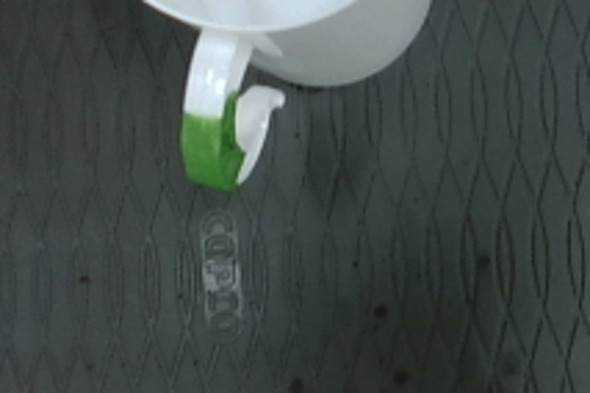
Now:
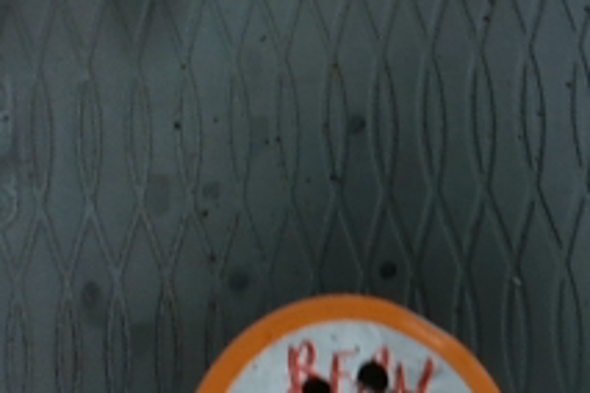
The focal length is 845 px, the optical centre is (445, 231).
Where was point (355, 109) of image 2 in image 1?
[483, 250]
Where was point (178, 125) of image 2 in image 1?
[356, 264]
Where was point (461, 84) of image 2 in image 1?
[559, 231]
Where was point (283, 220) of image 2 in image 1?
[432, 331]
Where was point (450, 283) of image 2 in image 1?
[554, 377]
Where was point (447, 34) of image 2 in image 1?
[548, 195]
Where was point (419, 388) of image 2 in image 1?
out of view
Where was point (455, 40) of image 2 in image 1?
[554, 199]
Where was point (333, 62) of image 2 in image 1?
[466, 216]
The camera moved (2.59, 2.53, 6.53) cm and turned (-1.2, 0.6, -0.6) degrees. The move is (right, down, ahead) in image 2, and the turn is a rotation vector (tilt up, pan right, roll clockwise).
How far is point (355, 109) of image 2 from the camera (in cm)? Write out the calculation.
Same point in image 1: (483, 250)
Lens distortion: small
Without the rotation = (483, 250) rotated by (1.2, -0.6, 0.6) degrees = (474, 233)
Shift in y = 233 − 109 = 124 px
Pixels from centre = 233 − 231 = 2 px
Depth = (focal length × move down − pixels from centre × move ahead) ÷ shift = (845 × 2.53 − 2 × 6.53) ÷ 124 = (2137.85 − 13.06) ÷ 124 = 2124.79 ÷ 124 = 17.1 cm
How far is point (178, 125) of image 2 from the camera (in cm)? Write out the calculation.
Same point in image 1: (356, 264)
Lens distortion: small
Without the rotation = (356, 264) rotated by (1.2, -0.6, 0.6) degrees = (347, 245)
Shift in x = 347 − 178 = 169 px
Pixels from centre = 347 − 445 = -98 px
Depth = (focal length × move right − pixels from centre × move ahead) ÷ shift = (845 × 2.59 − (-98) × 6.53) ÷ 169 = (2188.55 − (-639.94)) ÷ 169 = 2828.49 ÷ 169 = 16.7 cm
